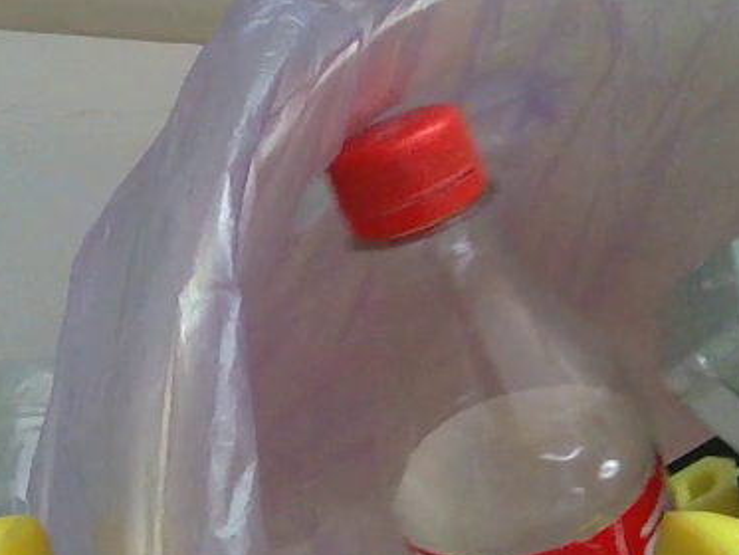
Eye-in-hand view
**Question:** what depth is the spot at pixel column 585, row 217 at
[A] 21.3cm
[B] 12.1cm
**Answer:** A

**Question:** What's the z-distance of the spot at pixel column 599, row 10 from the camera?
[A] 17.1cm
[B] 10.0cm
**Answer:** A

**Question:** The spot at pixel column 452, row 538 — depth?
[A] 8.8cm
[B] 16.3cm
**Answer:** B

**Question:** How far does the camera sit from the spot at pixel column 448, row 448?
[A] 7.6cm
[B] 5.1cm
[C] 11.2cm
[D] 16.5cm
**Answer:** D

**Question:** How far off is the spot at pixel column 417, row 18 from whoever took this picture?
[A] 14.9cm
[B] 22.9cm
**Answer:** A

